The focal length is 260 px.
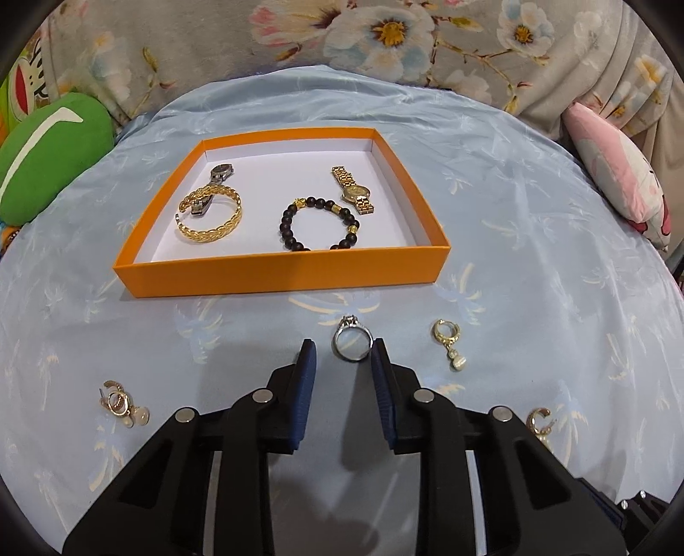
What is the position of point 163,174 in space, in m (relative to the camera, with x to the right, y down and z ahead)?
(-0.225, -0.130, 0.256)

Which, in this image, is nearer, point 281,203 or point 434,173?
point 281,203

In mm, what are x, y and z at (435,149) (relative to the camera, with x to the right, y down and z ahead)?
(127, -175, 311)

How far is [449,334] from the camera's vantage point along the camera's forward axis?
0.453ft

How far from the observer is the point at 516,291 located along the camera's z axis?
161mm

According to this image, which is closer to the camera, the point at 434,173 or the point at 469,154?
the point at 434,173

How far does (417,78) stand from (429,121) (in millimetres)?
189

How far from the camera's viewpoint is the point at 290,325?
138 millimetres

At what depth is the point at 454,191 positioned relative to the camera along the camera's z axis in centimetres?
24.4

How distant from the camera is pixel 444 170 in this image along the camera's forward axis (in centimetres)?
27.3

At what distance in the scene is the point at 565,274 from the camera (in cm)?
17.6

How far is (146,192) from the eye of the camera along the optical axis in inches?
9.04

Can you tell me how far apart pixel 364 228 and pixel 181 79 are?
0.519m

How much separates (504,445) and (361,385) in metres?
0.076

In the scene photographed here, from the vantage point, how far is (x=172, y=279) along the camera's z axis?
0.429 feet

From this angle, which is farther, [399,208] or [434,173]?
[434,173]

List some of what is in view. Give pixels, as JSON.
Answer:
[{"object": "ring", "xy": [351, 345]}]

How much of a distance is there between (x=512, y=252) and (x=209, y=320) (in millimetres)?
229
